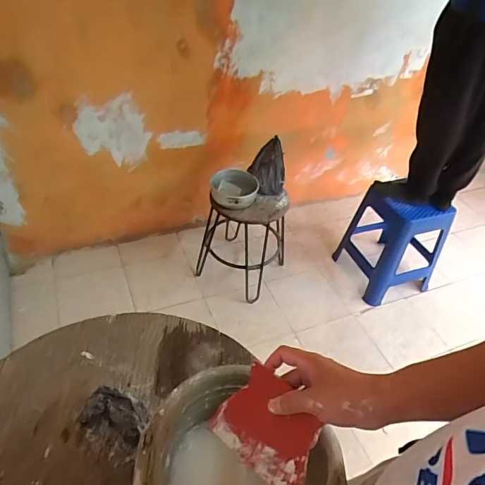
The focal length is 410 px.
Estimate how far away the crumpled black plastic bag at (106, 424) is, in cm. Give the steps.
Opposite edges: (76, 418), (136, 449)
True span ≈ 10.5 cm
Span in pixels = √((136 − 76)² + (449 − 418)²) = 68 px
Distance = focal length × true span ÷ span in pixels = 410 × 10.5 ÷ 68 = 63.3 cm
